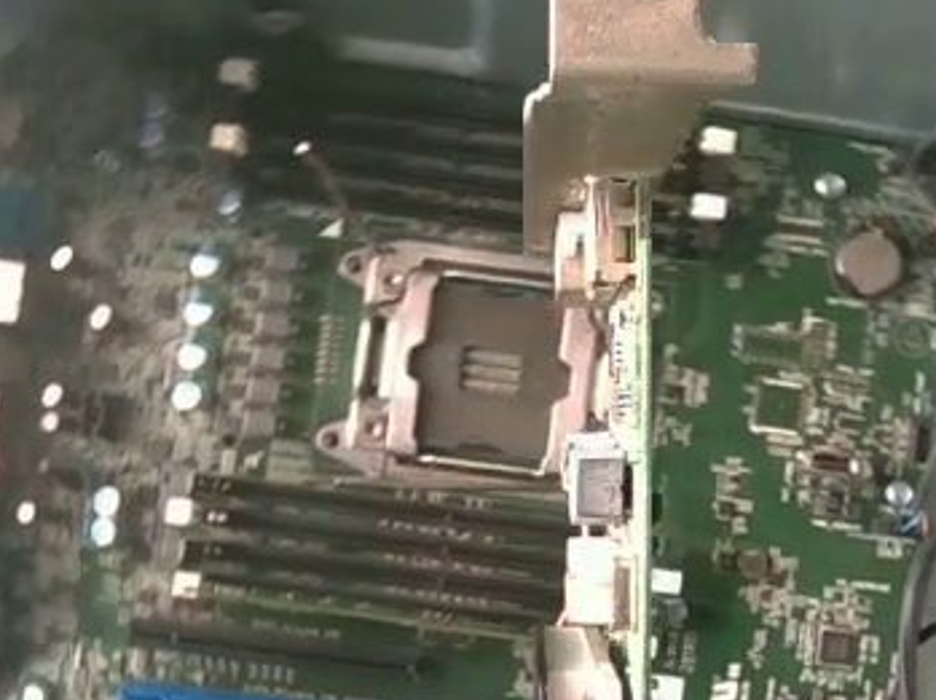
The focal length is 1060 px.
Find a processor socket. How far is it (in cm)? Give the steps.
Location: (476, 366)
Endpoints: (357, 352), (590, 388)
Size in the image = sqrt((590 - 357)^2 + (388 - 352)^2) = 236 px
Actual size ≈ 7.4 cm
Distance = focal length * actual size / size in the image = 1060 * 7.4 / 236 = 33.2 cm
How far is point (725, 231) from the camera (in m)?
0.336
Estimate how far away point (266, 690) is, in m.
0.332
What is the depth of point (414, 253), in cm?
33.2
